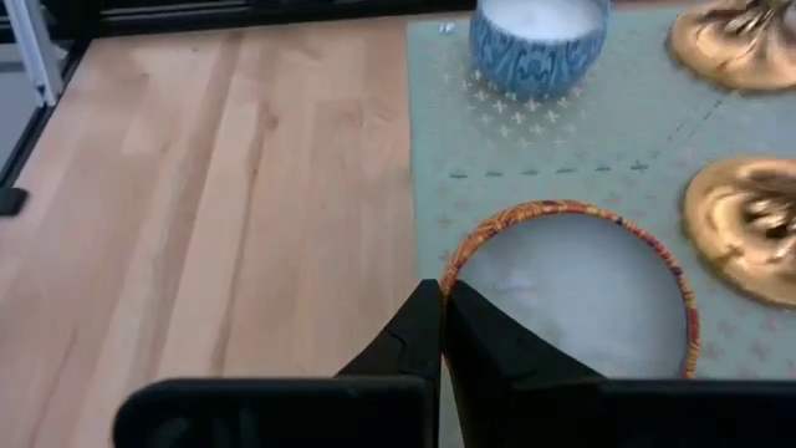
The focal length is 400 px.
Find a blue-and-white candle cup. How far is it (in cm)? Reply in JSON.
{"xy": [541, 44], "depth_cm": 17.0}
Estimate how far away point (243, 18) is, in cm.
46.2
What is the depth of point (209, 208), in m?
0.345
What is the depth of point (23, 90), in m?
0.436
